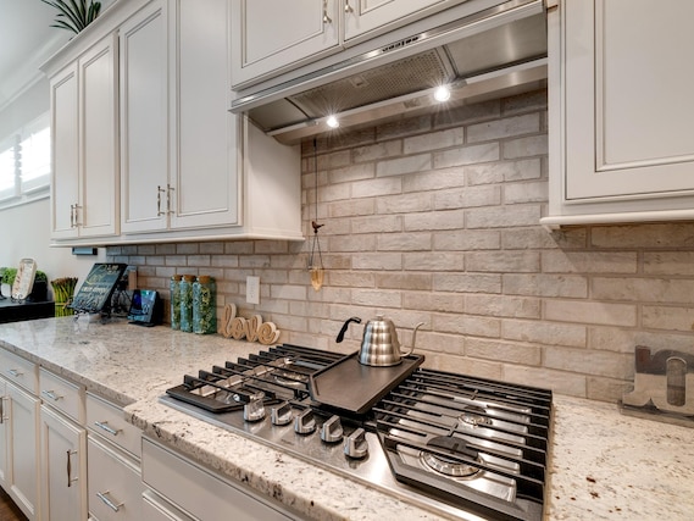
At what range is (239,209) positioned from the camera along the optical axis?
1369mm

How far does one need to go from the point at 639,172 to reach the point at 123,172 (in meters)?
2.11

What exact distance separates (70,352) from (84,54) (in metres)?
1.72

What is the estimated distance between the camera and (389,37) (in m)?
0.99

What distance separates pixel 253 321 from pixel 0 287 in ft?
11.9

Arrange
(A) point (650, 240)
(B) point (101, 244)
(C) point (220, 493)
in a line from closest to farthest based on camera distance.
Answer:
1. (C) point (220, 493)
2. (A) point (650, 240)
3. (B) point (101, 244)

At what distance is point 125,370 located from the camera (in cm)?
132

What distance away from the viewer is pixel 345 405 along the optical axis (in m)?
0.87

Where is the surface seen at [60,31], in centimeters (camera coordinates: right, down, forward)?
(-239, -191, 299)

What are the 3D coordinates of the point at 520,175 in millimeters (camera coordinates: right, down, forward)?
(533, -263, 1129)

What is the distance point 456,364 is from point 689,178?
2.63 feet

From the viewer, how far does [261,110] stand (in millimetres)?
1346

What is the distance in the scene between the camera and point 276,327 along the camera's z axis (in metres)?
1.69

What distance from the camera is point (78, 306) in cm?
228

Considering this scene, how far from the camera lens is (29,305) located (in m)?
2.87

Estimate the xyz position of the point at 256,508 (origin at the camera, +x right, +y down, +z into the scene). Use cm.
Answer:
(-19, 51, 74)

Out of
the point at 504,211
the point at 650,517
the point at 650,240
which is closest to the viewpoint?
the point at 650,517

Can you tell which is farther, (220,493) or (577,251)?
(577,251)

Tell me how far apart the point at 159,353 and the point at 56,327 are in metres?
1.05

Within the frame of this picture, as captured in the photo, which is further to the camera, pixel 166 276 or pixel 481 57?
pixel 166 276

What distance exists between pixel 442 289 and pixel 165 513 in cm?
102

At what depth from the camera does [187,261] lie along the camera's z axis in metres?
2.12

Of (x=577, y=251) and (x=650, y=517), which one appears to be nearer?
(x=650, y=517)
